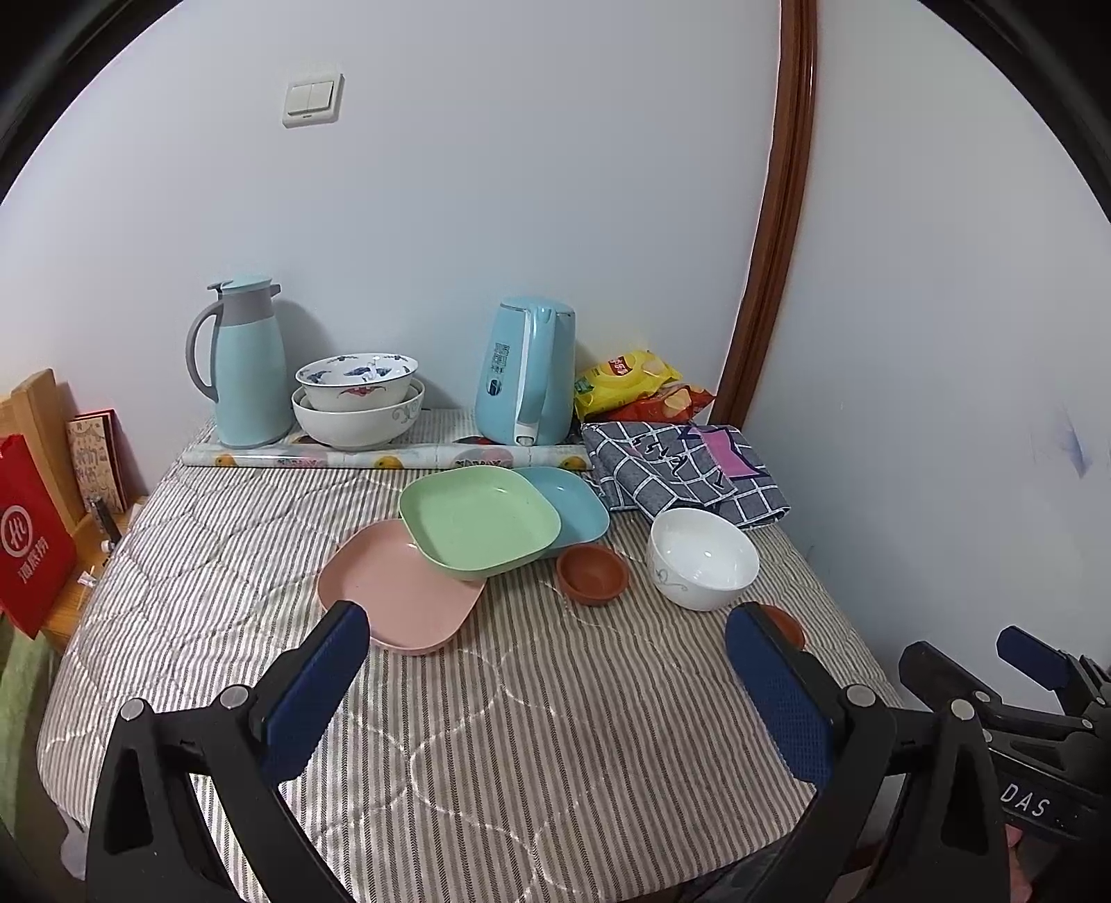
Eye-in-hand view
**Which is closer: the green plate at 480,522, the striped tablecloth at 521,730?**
striped tablecloth

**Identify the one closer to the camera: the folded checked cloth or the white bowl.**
white bowl

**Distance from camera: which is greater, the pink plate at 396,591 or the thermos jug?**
thermos jug

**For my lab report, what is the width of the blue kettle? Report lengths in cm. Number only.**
13.2

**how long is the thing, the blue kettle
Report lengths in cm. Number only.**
20.1

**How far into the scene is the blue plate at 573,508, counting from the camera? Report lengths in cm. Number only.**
50.9

